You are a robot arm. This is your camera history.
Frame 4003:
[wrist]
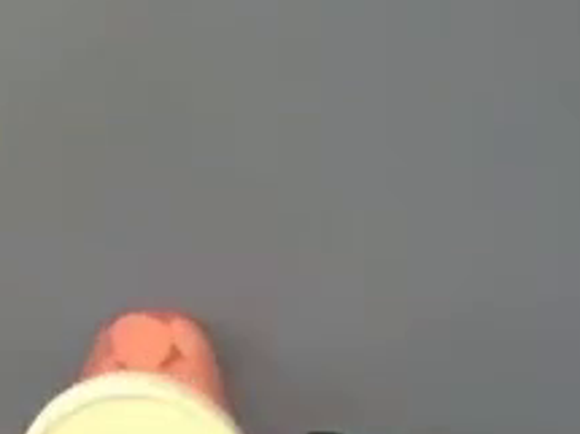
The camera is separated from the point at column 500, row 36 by 14.7 centimeters.
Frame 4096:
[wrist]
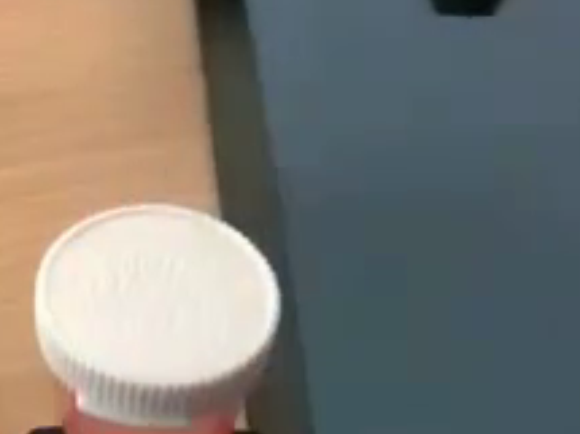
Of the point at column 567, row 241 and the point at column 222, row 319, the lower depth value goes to the point at column 222, row 319.
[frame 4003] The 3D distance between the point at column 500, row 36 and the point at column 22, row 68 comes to 7.3 centimeters.
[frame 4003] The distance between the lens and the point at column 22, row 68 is 13.6 centimeters.
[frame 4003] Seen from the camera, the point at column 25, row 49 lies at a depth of 13.6 centimeters.
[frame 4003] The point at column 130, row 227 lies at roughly 14.1 centimeters from the camera.
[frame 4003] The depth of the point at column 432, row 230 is 14.8 centimeters.
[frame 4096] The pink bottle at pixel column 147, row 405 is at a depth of 7.7 centimeters.
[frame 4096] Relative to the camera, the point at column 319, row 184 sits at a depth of 36.4 centimeters.
